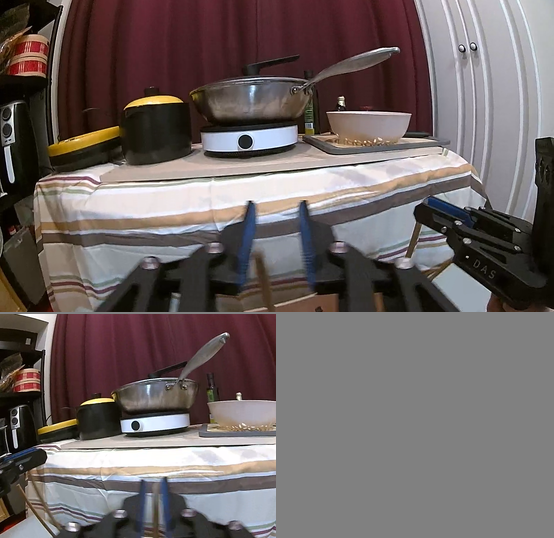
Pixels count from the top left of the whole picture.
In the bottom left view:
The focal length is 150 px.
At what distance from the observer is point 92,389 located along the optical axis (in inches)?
40.04

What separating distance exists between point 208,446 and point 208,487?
0.356 ft

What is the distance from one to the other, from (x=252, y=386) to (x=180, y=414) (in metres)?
0.52

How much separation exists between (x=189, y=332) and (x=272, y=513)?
911 millimetres

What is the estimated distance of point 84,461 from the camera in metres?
0.44

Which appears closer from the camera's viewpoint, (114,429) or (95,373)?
(114,429)

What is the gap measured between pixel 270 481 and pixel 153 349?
0.91m

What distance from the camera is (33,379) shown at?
88.0cm

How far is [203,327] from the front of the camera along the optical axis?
68.8cm

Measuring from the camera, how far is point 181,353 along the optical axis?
0.77m

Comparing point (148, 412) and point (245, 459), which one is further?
point (148, 412)

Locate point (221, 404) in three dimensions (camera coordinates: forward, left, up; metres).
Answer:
(0.340, -0.205, 0.059)

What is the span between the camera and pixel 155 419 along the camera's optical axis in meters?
0.45

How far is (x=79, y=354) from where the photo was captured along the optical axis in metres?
1.05

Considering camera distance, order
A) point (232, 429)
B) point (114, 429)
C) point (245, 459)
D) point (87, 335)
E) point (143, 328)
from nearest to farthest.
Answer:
point (245, 459)
point (232, 429)
point (114, 429)
point (143, 328)
point (87, 335)

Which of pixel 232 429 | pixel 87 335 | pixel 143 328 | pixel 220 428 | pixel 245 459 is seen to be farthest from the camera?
pixel 87 335

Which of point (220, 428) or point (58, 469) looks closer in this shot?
point (220, 428)

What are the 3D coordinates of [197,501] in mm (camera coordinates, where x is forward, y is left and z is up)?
(273, -122, -157)

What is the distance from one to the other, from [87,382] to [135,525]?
43.62 inches

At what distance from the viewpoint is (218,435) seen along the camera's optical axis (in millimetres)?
342

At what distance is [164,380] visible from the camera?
1.329ft

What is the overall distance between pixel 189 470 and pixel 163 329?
0.85m

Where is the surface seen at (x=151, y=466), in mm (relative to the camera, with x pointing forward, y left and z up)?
(336, -30, -92)
